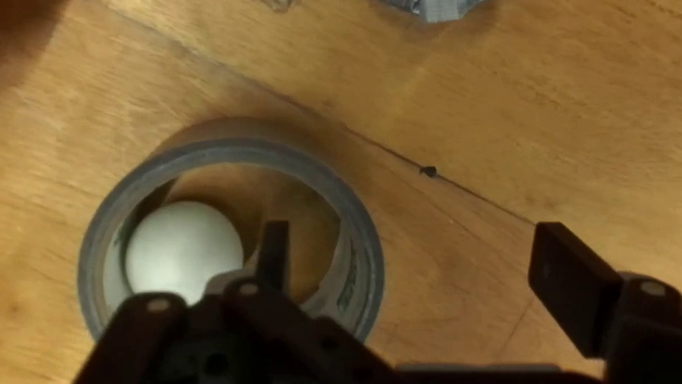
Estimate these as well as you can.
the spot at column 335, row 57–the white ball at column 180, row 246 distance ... 8.7 centimetres.
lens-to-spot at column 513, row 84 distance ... 20.9 centimetres.
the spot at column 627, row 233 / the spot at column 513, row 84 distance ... 8.2 centimetres.
